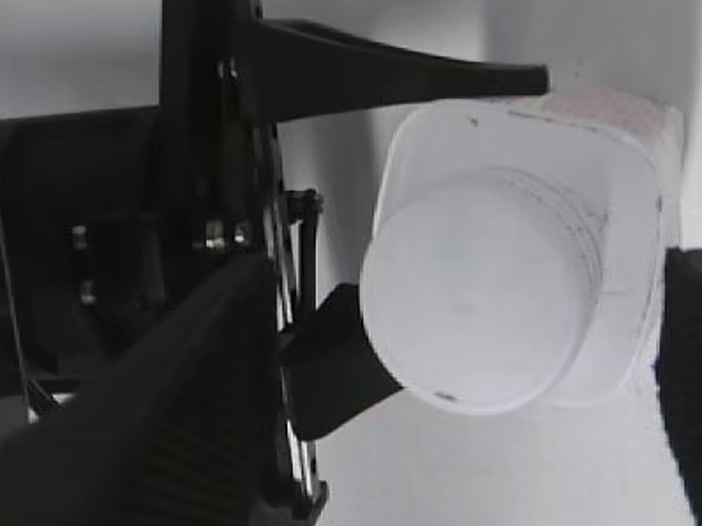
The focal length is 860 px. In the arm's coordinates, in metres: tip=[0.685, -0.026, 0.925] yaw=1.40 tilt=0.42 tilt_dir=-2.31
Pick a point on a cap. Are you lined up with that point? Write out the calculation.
Cap: pixel (478, 299)
Where the gripper would land: (511, 271)
Error right in the image ≈ -0.006 m
Error up in the image ≈ -0.005 m
Image right, in the arm's axes = (cos(yaw), sin(yaw)) = (cos(1.40), sin(1.40)) = (0.170, 0.985)
Image up, in the arm's axes = (-sin(yaw), cos(yaw)) = (-0.985, 0.170)
Move = error right · image right + error up · image up = -0.006 · (0.170, 0.985) + (-0.005) · (-0.985, 0.170) = (0.004, -0.007) m
New position = tip + move = (0.685, -0.026) + (0.004, -0.007) = (0.689, -0.033) m
Distance to move = √(0.004² + (-0.007)²) = 0.008 m
Lined up (within 0.02 m)? 0.008 < 0.02, so yes
